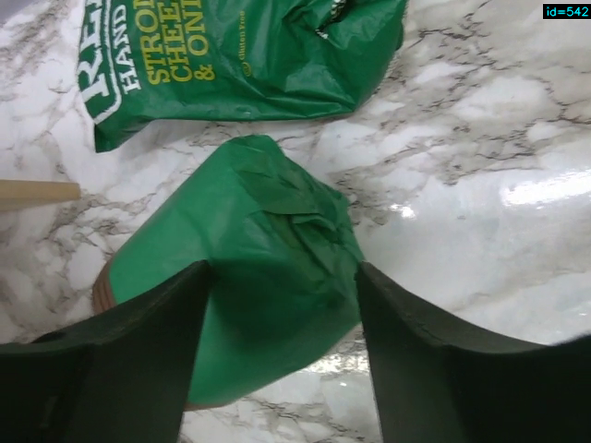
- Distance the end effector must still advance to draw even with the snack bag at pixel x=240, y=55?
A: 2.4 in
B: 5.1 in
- B
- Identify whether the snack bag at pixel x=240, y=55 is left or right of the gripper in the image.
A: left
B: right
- A
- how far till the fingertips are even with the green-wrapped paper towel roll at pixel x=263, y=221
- 0.4 in.
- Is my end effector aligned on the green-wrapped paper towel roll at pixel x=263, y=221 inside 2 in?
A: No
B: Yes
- B
